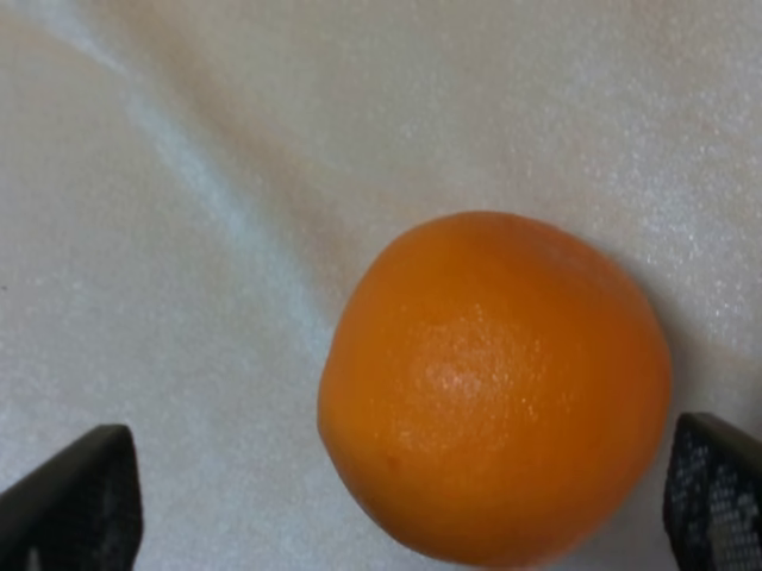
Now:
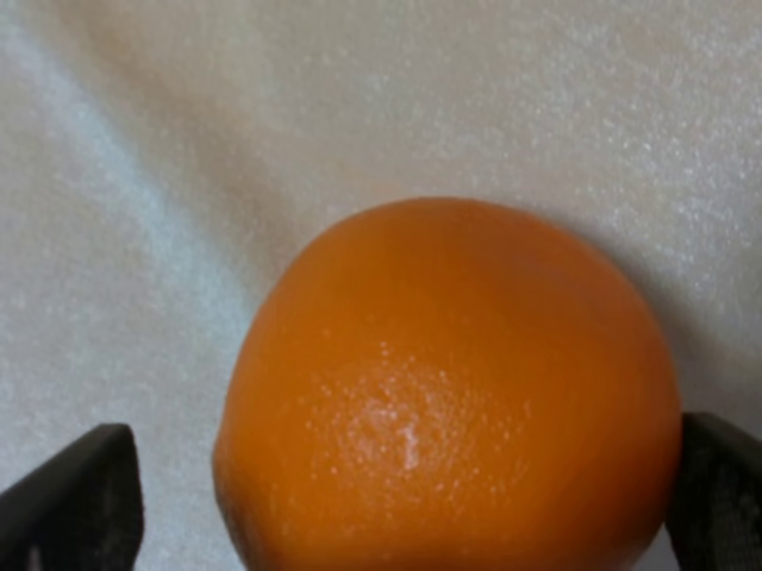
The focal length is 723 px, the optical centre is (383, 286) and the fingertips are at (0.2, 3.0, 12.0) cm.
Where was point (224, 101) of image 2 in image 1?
[291, 147]
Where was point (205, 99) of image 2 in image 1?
[278, 145]
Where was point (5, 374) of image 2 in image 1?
[102, 368]
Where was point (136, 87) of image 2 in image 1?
[228, 138]
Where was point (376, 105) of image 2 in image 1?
[408, 147]
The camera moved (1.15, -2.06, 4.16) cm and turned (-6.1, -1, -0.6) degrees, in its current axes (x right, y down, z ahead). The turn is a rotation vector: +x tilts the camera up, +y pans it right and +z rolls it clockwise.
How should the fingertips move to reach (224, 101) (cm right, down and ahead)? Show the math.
Same point in image 1: (291, 147)
Lens distortion: small
Without the rotation = (291, 147) rotated by (6.1, 1, 0.6) degrees = (303, 65)
Shift in x = 303 - 224 = 79 px
Pixels from centre = 303 - 383 = -80 px
Depth = (focal length · move right - pixels from centre · move ahead) / shift = (723 · 1.15 - (-80) · 4.16) / 79 = (831.45 - (-332.8)) / 79 = 1164.25 / 79 = 14.7 cm
Right of the camera = (x - centre x) · depth / focal length = (224 - 383) · 14.7 / 723 = -3.2 cm
Down from the camera = (y - centre y) · depth / focal length = (101 - 286) · 14.7 / 723 = -3.8 cm
Offset = (right, down, depth) - fingertips = (-3.2, -3.8, 14.7) - (0.2, 3.0, 12.0) = (-3.4, -6.8, 2.7) cm
If I closed now, would that point be between the fingertips? no
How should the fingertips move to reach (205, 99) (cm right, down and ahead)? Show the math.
Same point in image 1: (278, 145)
Lens distortion: small
Without the rotation = (278, 145) rotated by (6.1, 1, 0.6) degrees = (290, 62)
Shift in x = 290 - 205 = 85 px
Pixels from centre = 290 - 383 = -93 px
Depth = (focal length · move right - pixels from centre · move ahead) / shift = (723 · 1.15 - (-93) · 4.16) / 85 = (831.45 - (-386.88)) / 85 = 1218.33 / 85 = 14.3 cm
Right of the camera = (x - centre x) · depth / focal length = (205 - 383) · 14.3 / 723 = -3.5 cm
Down from the camera = (y - centre y) · depth / focal length = (99 - 286) · 14.3 / 723 = -3.7 cm
Offset = (right, down, depth) - fingertips = (-3.5, -3.7, 14.3) - (0.2, 3.0, 12.0) = (-3.7, -6.7, 2.3) cm
If I closed now, would that point be between the fingertips? no
